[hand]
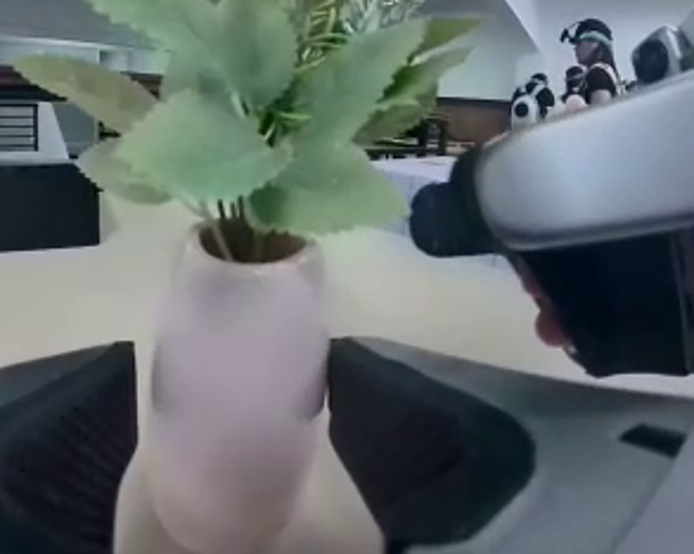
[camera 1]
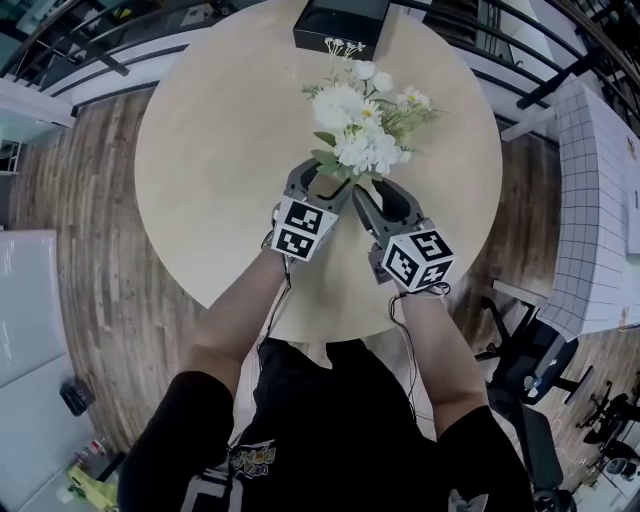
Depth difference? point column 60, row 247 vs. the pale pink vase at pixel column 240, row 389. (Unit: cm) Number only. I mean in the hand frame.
21.8

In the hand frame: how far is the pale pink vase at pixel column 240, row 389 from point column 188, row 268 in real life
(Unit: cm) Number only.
3.1

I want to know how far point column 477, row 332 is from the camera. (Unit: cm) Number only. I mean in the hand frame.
32.1

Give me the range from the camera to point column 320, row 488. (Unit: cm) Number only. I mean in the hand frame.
16.5

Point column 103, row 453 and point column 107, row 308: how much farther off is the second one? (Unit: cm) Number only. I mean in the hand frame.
17.2

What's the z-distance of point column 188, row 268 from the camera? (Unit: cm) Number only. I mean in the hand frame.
7.8

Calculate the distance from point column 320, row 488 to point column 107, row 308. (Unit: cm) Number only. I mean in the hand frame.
20.0

